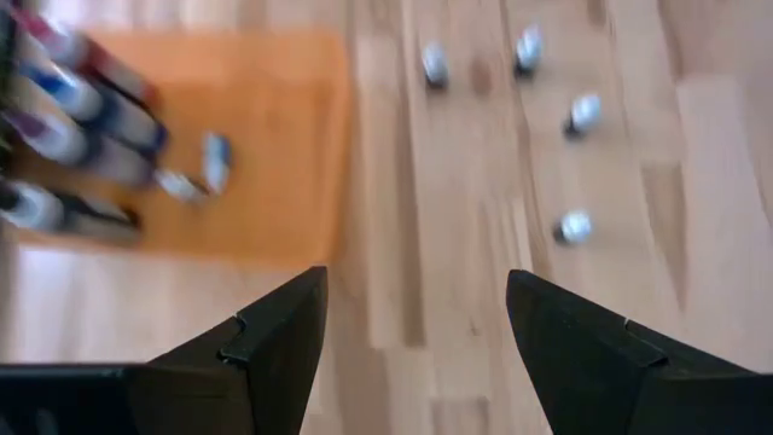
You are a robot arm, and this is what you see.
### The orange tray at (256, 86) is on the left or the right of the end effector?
left

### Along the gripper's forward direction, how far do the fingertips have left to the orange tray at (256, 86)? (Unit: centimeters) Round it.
29 centimeters

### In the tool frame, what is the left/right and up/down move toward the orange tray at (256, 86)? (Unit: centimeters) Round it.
left 14 centimeters and up 5 centimeters

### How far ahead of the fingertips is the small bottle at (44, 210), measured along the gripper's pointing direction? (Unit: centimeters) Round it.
16 centimeters

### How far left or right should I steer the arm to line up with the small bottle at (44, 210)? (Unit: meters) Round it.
left 0.25 meters

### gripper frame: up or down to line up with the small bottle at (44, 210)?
down

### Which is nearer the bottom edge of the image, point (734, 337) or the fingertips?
point (734, 337)

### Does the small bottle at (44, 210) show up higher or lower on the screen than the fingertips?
higher

